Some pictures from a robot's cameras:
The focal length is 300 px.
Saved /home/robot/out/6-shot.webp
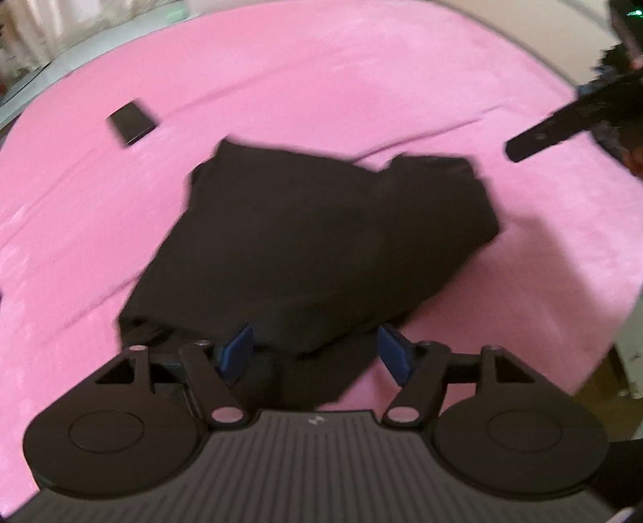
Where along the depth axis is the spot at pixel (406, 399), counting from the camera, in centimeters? 6.7
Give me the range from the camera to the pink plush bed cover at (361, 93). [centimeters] 41.9
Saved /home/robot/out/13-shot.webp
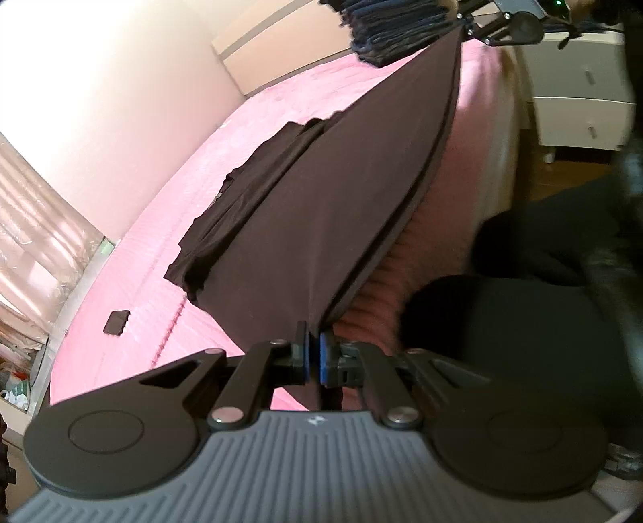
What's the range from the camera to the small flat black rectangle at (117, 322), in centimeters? 68.7
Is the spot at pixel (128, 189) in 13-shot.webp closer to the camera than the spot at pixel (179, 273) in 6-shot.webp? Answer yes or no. No
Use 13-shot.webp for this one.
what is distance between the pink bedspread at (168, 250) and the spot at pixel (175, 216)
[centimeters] 19.7
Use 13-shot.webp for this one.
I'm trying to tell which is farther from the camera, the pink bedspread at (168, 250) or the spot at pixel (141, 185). spot at pixel (141, 185)
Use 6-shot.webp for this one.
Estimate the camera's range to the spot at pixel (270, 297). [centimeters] 25.5
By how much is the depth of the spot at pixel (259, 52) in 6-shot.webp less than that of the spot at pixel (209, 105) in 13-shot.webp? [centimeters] 95.5
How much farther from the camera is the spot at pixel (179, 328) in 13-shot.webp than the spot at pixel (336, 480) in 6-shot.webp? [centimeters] 43.6
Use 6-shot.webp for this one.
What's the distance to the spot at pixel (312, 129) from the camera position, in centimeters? 37.0
